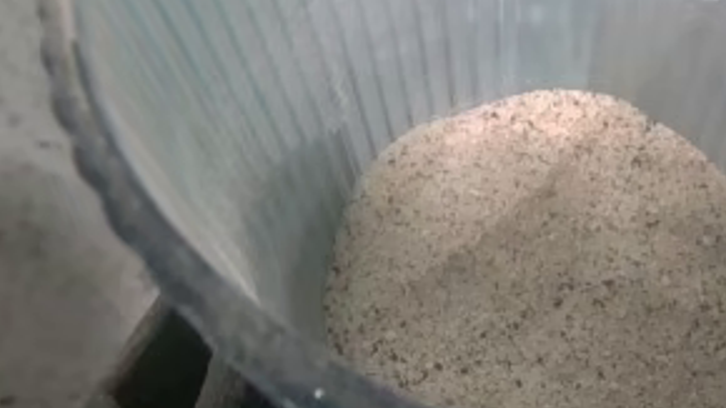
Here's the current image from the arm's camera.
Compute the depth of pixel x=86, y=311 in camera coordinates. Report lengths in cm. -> around 21.8 centimeters
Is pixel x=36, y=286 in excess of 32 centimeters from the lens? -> no
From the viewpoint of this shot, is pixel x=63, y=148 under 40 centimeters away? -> yes
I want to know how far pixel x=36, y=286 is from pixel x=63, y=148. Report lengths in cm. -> around 4.3 centimeters
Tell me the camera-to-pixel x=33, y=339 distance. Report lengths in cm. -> around 21.5 centimeters
